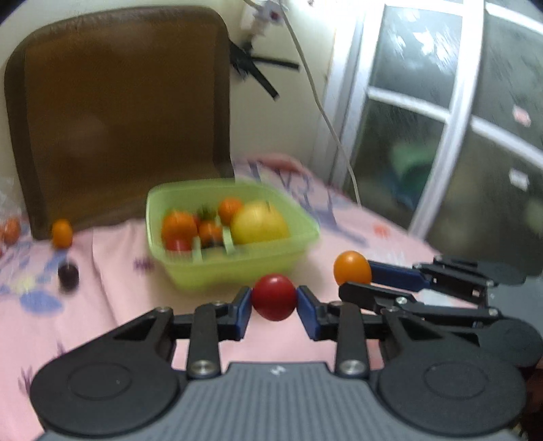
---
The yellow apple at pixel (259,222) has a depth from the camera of 0.252 m.
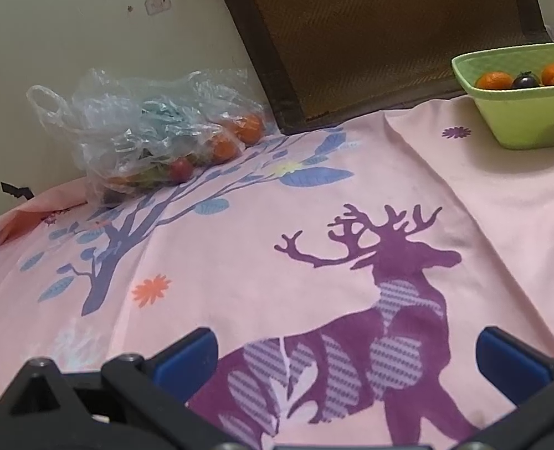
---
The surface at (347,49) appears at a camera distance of 0.466 m.
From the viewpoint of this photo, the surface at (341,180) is 0.322 m away.
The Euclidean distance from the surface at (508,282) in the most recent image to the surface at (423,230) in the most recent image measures 0.069 m.
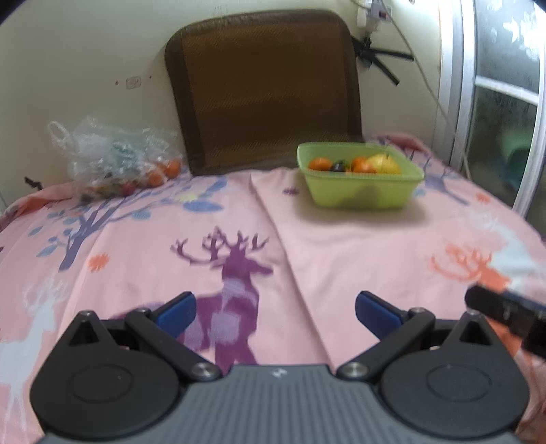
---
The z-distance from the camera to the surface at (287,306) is 0.196 m.
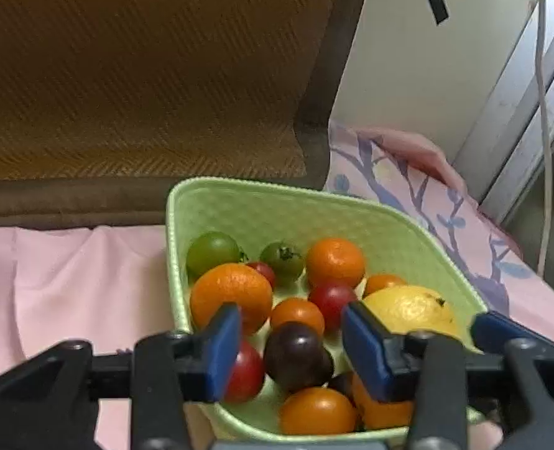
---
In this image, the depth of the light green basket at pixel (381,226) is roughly 0.308 m.
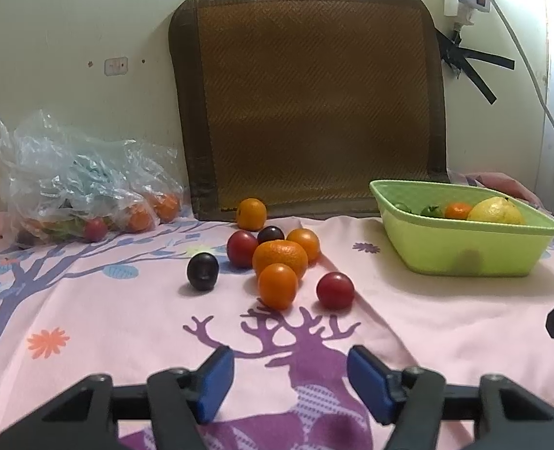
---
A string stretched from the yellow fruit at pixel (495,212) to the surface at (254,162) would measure 0.305 m.
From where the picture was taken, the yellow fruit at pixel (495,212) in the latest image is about 0.285 m away.
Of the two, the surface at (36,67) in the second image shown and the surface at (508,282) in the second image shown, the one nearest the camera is the surface at (508,282) in the second image shown.
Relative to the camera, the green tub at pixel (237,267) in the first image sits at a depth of 0.218 m.
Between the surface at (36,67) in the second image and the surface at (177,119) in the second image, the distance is 0.259 m.
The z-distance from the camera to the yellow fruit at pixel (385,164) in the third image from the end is 0.313 m.
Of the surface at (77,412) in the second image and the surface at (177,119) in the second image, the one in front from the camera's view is the surface at (77,412) in the second image.
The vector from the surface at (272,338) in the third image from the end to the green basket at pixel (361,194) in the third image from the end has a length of 0.206 m.
